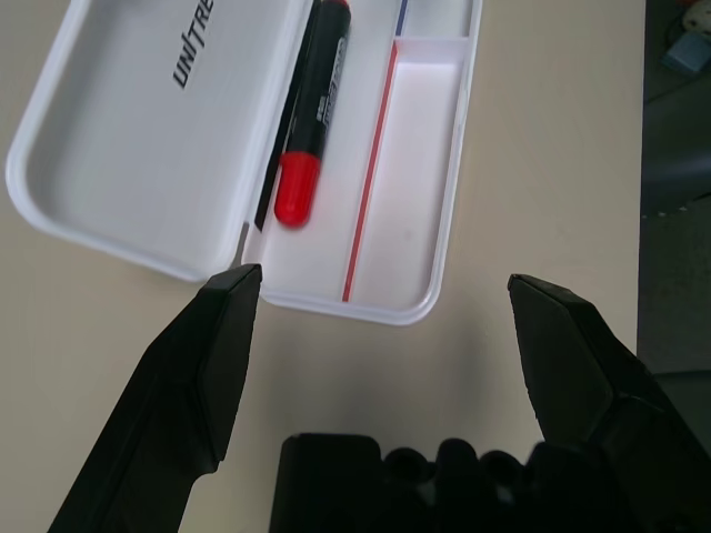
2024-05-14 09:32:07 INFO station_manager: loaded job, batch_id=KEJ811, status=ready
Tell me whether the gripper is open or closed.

The gripper is open.

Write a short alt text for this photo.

A black gripper reaches toward an open white case holding a black and red marker on a beige table.

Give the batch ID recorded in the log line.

The batch ID is KEJ811.

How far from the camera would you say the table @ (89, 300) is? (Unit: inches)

8.5 in

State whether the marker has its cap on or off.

Cap on

